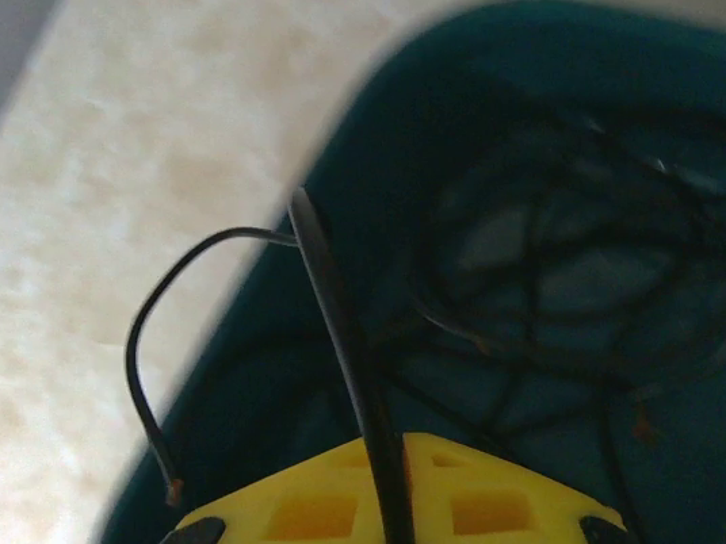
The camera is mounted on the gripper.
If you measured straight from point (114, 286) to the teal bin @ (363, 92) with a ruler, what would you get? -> approximately 201 mm
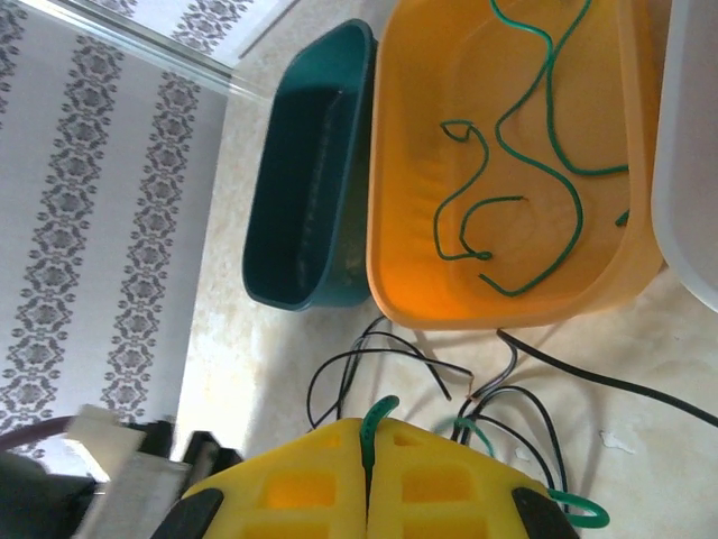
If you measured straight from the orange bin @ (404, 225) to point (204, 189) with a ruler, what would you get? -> approximately 632 mm
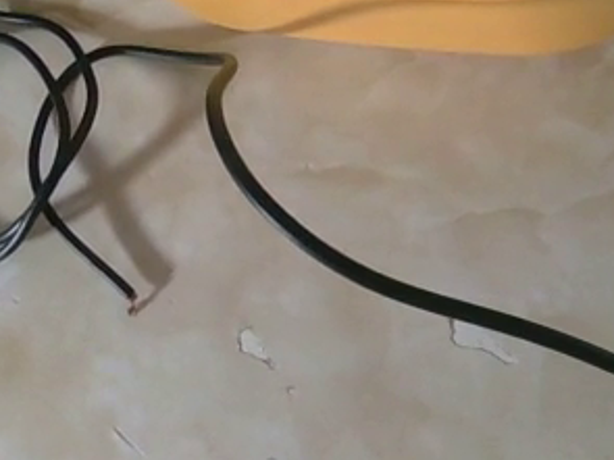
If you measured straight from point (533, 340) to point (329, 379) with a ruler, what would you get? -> approximately 47 mm
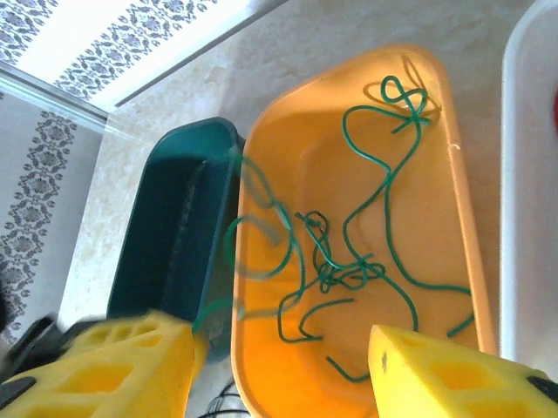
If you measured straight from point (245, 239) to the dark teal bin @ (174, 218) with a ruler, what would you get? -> approximately 185 mm
